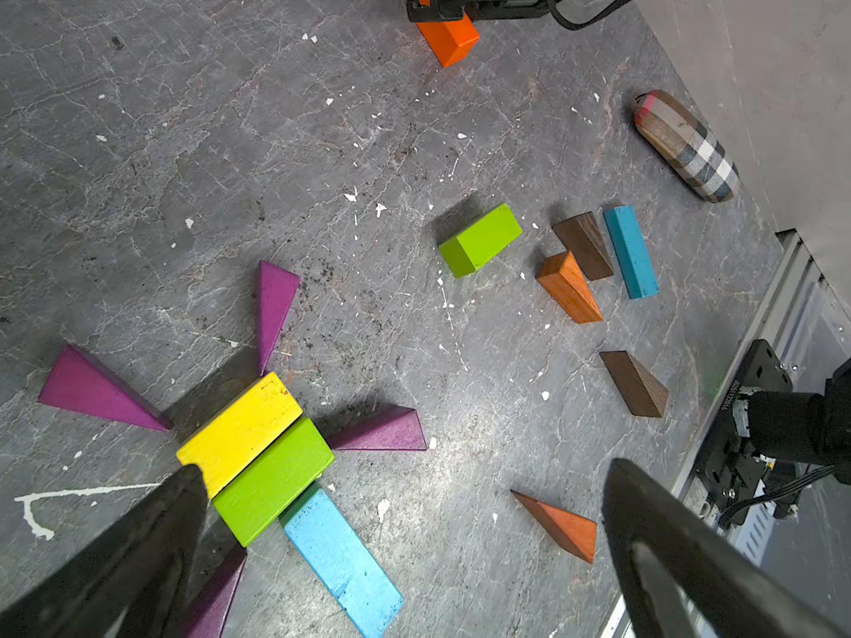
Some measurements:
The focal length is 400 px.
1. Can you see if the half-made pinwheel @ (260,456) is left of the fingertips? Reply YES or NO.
YES.
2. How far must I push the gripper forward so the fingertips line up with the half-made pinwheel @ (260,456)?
8.9 cm.
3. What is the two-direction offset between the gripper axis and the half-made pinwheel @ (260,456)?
Left: 7.8 cm and down: 9.9 cm.
